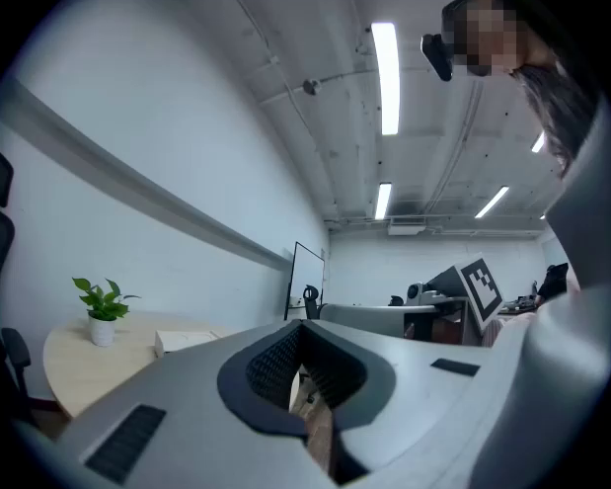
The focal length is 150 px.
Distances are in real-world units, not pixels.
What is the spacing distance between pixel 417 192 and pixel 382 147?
1.62 meters

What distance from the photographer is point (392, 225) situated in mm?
3683

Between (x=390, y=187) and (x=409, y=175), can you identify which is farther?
(x=409, y=175)

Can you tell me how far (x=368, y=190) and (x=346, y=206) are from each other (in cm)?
74.7

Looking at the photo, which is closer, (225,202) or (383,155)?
(225,202)

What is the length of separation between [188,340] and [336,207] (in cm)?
339.7

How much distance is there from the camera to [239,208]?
4.121 ft

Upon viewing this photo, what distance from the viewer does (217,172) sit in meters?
1.01

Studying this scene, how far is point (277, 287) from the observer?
2.08 metres

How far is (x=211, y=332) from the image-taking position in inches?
20.69

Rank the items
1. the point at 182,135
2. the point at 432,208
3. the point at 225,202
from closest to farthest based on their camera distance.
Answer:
1. the point at 182,135
2. the point at 225,202
3. the point at 432,208

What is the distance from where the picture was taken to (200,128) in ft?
2.65

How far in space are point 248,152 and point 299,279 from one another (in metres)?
1.66

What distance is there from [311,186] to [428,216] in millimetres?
3250

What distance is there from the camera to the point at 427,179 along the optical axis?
2.64m

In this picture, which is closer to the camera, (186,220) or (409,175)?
(186,220)

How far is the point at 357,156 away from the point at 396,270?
3.07 m

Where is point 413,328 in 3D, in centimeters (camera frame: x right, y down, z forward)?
(8.8, 6.8, 9.7)

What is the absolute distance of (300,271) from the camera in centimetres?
204.2

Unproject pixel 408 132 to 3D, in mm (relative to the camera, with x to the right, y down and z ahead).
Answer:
(1743, -1877, 1881)

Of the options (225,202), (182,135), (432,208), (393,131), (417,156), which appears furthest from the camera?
(432,208)

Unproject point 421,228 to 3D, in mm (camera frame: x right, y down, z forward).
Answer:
(3195, -430, 3505)

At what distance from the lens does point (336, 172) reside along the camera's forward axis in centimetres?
281.6
